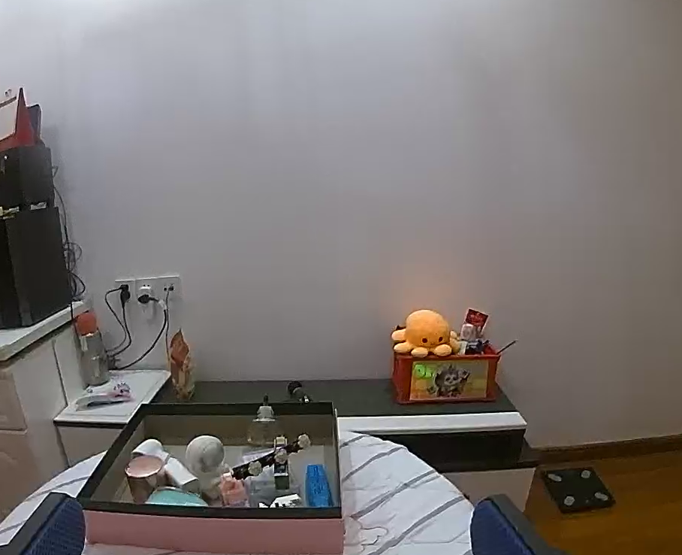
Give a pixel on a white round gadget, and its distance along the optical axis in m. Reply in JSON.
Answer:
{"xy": [205, 454], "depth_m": 0.479}

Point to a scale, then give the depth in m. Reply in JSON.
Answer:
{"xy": [577, 488], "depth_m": 1.494}

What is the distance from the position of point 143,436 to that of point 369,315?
107.4cm

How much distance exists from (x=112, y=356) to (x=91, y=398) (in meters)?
0.291

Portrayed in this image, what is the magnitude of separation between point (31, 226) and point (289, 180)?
2.826 ft

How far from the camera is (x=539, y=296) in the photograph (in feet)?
5.264

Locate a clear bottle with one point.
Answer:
[263,428]

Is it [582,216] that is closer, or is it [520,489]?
[520,489]

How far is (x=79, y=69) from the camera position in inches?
55.10

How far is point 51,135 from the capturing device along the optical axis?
1431mm

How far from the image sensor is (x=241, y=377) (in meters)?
1.603

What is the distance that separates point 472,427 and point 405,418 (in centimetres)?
20.4

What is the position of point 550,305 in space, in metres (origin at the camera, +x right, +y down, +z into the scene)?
(0.787, 0.074, 1.609)

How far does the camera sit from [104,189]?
147.7cm

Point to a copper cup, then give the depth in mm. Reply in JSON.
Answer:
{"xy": [143, 477], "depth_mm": 434}

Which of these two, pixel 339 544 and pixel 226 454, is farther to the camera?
pixel 226 454

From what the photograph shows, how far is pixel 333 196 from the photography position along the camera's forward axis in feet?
5.001

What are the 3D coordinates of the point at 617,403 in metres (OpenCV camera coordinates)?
(1.204, 0.465, 1.684)

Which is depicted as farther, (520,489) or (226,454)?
(520,489)

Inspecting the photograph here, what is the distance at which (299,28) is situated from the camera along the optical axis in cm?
143.0

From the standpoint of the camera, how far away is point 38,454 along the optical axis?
3.595 ft
